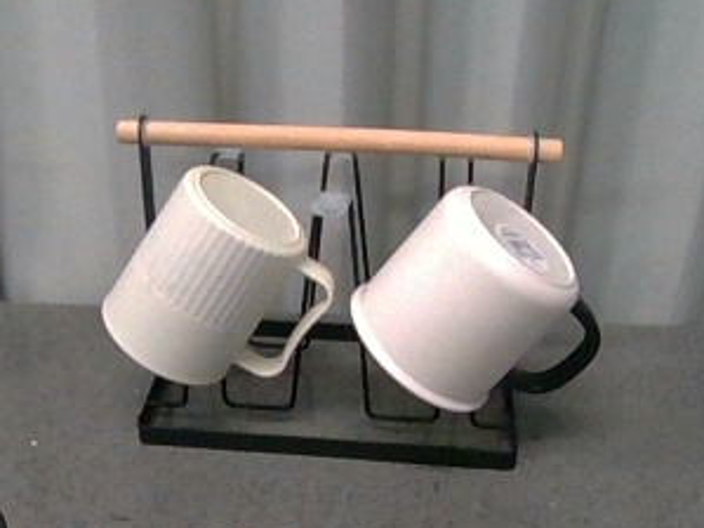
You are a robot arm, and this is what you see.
Let's figure out how wide the small white mug @ (476, 284) is. Answer in a sentence. -> To grasp the small white mug @ (476, 284), the gripper must open about 0.110m.
Looking at this photo, what's the depth of the small white mug @ (476, 284)? Answer in a sentence. -> In this image, the depth of the small white mug @ (476, 284) is roughly 0.458m.
